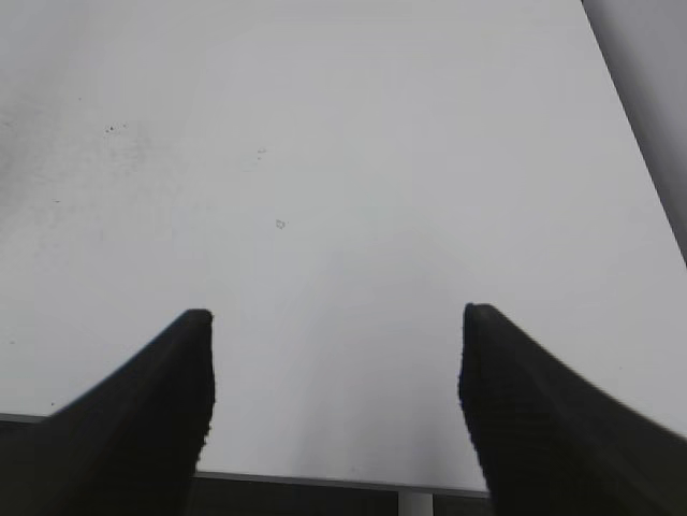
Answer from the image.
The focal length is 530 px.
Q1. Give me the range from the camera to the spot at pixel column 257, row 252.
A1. 407 millimeters

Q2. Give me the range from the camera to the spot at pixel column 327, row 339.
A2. 366 millimeters

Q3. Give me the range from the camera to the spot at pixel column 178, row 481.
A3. 97 millimeters

